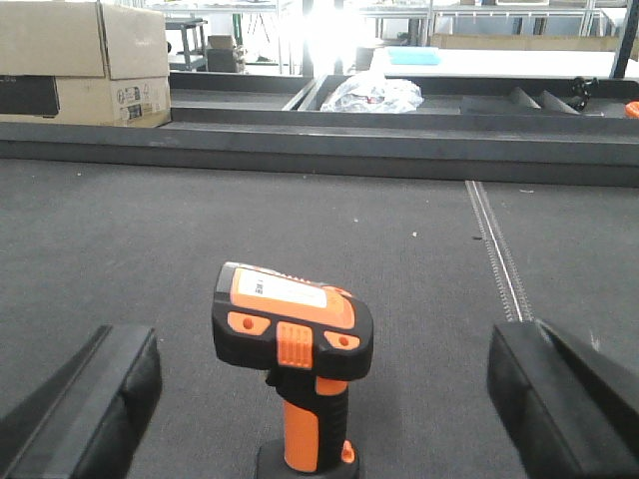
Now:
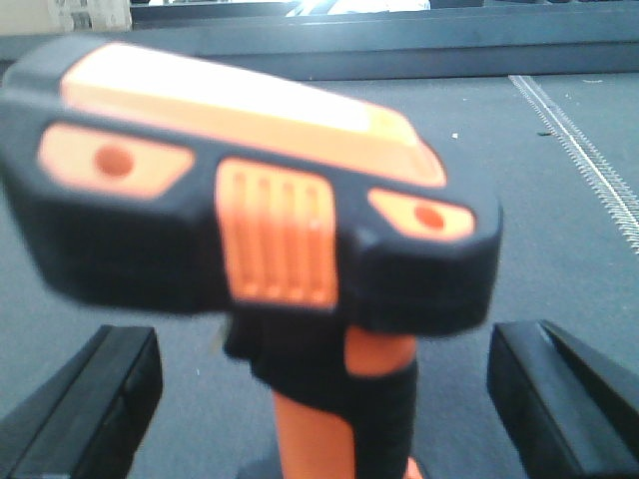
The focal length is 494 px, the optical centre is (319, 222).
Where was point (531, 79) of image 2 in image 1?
[481, 185]
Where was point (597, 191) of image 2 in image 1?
[500, 287]
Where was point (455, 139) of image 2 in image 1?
[414, 237]
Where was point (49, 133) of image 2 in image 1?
[229, 314]
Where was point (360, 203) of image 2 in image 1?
[321, 336]
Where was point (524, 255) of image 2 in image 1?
[441, 332]
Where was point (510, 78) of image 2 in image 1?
[466, 183]
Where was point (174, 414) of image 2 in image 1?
[223, 418]
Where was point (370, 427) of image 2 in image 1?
[325, 419]
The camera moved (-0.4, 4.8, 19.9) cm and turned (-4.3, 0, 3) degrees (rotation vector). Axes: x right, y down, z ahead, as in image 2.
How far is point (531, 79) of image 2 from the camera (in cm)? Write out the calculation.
Same point in image 1: (481, 185)
Lens distortion: small
Corrected for the turn = (481, 185) rotated by (4.3, 0, -3) degrees = (479, 139)
Parallax in y = 139 - 79 = 60 px
Pixels from centre = 139 - 222 = -83 px
Depth = (focal length * move down - pixels from centre * move ahead) / parallax = (494 * 4.8 - (-83) * 19.9) / 60 = (2371.2 - (-1651.7)) / 60 = 4022.9 / 60 = 67.0 cm
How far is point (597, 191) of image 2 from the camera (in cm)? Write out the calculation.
Same point in image 1: (500, 287)
Lens distortion: small
Corrected for the turn = (500, 287) rotated by (4.3, 0, -3) degrees = (501, 240)
Parallax in x = 501 - 597 = -96 px
Pixels from centre = 501 - 319 = 182 px
Depth = (focal length * move right - pixels from centre * move ahead) / parallax = (494 * (-0.4) - 182 * 19.9) / (-96) = (-197.6 - 3621.8) / (-96) = -3819.4 / (-96) = 39.8 cm
